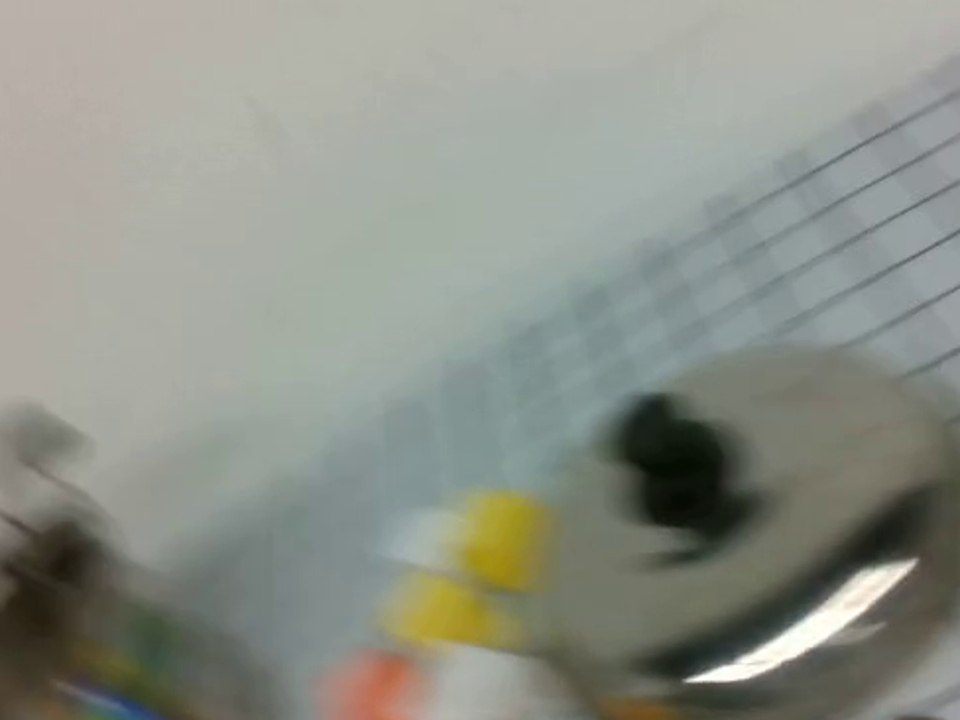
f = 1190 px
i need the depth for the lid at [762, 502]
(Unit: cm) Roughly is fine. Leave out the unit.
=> 51
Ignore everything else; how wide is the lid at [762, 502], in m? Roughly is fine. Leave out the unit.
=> 0.19
